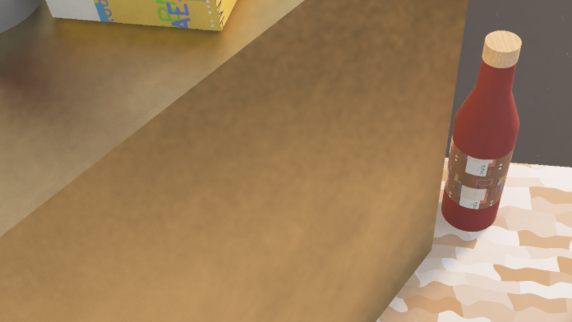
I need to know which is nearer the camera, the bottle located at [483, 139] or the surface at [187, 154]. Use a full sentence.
From the camera's viewpoint, the closer of the bottle located at [483, 139] and the surface at [187, 154] is the surface at [187, 154].

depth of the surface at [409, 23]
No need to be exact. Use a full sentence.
From the lens, the surface at [409, 23] is about 395 millimeters away.

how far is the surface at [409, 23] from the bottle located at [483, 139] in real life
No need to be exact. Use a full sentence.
The distance separating the bottle located at [483, 139] and the surface at [409, 23] is roughly 232 millimeters.

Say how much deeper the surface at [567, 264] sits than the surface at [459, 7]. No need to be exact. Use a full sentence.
The extra depth of the surface at [567, 264] over the surface at [459, 7] is 206 millimeters.

